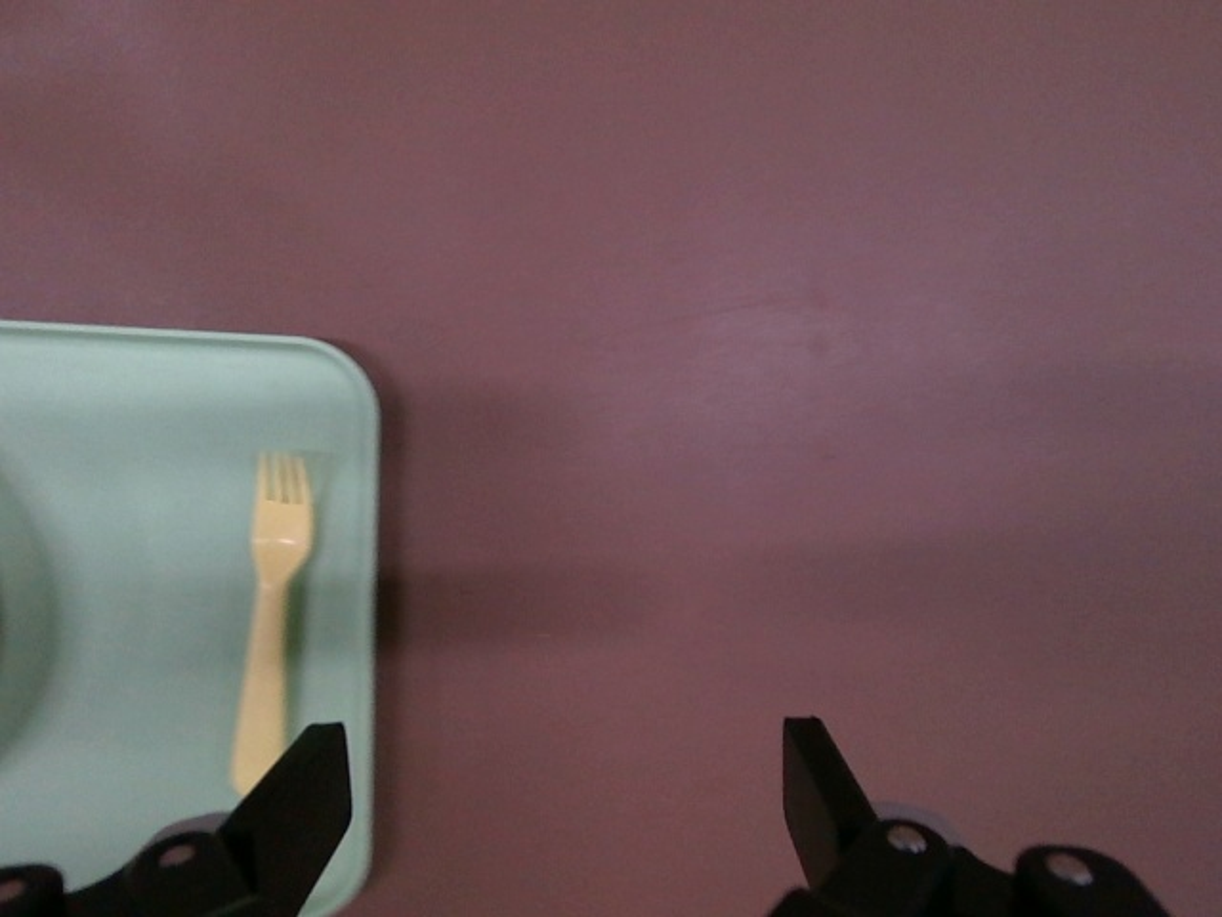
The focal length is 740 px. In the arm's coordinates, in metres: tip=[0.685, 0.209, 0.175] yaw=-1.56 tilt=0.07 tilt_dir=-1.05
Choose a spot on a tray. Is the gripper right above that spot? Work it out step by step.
Tray: pixel (134, 430)
Going straight down, the gripper lands at: (566, 562)
Error right in the picture: about -0.182 m
Error up in the picture: about 0.064 m
Picture right, in the arm's axes = (cos(yaw), sin(yaw)) = (cos(-1.56), sin(-1.56)) = (0.011, -1.000)
Picture up, in the arm's axes = (-sin(yaw), cos(yaw)) = (1.000, 0.011)
Move = error right * picture right + error up * picture up = -0.182 * (0.011, -1.000) + 0.064 * (1.000, 0.011) = (0.062, 0.183) m
New position = tip + move = (0.685, 0.209) + (0.062, 0.183) = (0.747, 0.392) m
Length of the move = sqrt(0.062^2 + 0.183^2) = 0.193 m
Lined up (within 0.02 m)? 0.193 >= 0.02, so no
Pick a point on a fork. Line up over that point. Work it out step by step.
Fork: pixel (281, 530)
Going straight down, the gripper lands at: (566, 562)
Error right in the picture: about -0.123 m
Error up in the picture: about 0.019 m
Picture right, in the arm's axes = (cos(yaw), sin(yaw)) = (cos(-1.56), sin(-1.56)) = (0.011, -1.000)
Picture up, in the arm's axes = (-sin(yaw), cos(yaw)) = (1.000, 0.011)
Move = error right * picture right + error up * picture up = -0.123 * (0.011, -1.000) + 0.019 * (1.000, 0.011) = (0.018, 0.123) m
New position = tip + move = (0.685, 0.209) + (0.018, 0.123) = (0.703, 0.332) m
Length of the move = sqrt(0.018^2 + 0.123^2) = 0.124 m
Lined up before moving (within 0.02 m)? 0.124 >= 0.02, so no
